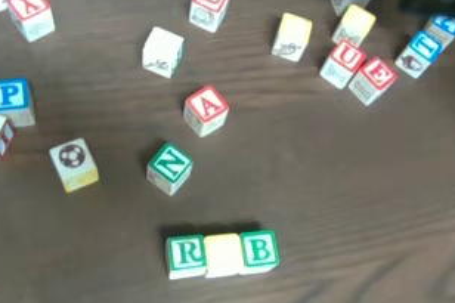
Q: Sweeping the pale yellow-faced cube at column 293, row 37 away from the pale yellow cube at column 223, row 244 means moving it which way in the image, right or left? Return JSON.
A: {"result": "right"}
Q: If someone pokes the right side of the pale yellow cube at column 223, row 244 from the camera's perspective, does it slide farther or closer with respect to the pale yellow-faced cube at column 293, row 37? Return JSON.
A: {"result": "farther"}
